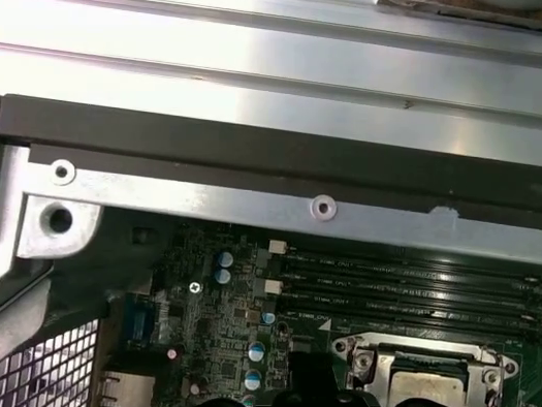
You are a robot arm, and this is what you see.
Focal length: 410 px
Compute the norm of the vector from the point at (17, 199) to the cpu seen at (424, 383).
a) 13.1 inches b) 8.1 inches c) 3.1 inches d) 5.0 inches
b) 8.1 inches
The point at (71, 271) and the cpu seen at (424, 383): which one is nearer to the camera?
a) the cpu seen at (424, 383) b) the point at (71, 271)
b) the point at (71, 271)
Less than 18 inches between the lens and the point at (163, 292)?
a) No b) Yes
b) Yes
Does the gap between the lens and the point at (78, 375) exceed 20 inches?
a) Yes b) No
b) No
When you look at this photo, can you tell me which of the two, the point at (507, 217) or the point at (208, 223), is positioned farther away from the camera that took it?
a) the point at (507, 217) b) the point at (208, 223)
b) the point at (208, 223)
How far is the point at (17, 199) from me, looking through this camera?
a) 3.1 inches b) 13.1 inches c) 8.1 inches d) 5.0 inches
a) 3.1 inches
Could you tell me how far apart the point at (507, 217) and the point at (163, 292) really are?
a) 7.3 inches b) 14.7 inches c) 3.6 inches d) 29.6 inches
a) 7.3 inches
